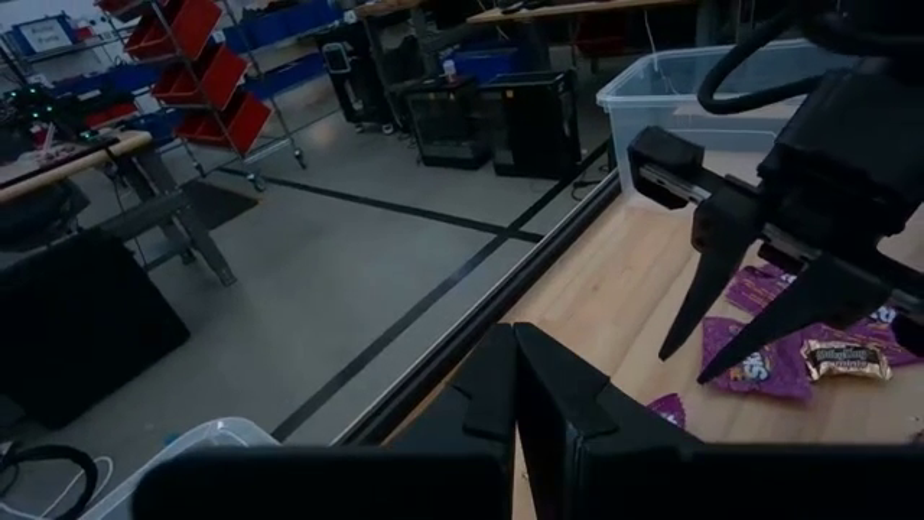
left or right from the fingertips to the topmost purple packet at [758, 283] - right
approach-axis distance from the fingertips to the topmost purple packet at [758, 283] - 12 in
